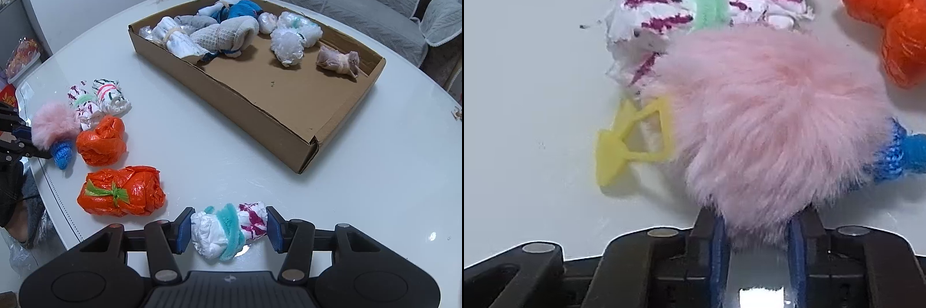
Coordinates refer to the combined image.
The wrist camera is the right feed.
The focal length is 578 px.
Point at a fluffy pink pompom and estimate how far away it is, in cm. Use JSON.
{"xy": [772, 124], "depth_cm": 13.9}
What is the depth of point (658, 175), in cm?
18.6
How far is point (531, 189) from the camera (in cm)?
18.3
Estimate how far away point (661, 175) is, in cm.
18.5
